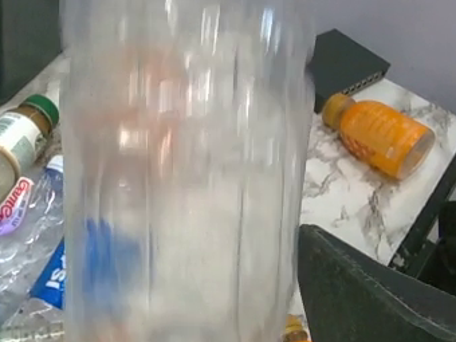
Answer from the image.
Estimate the physical length of the orange juice bottle seen at (378, 136) from the picture. Answer in mm. Tell me briefly.

Looks like 123 millimeters.

How wide does the orange juice bottle seen at (378, 136) measure, in mm? Tell me briefly.

Roughly 65 millimeters.

Say the depth of the orange juice bottle seen at (378, 136). Answer in mm. Tell me briefly.

About 570 millimeters from the camera.

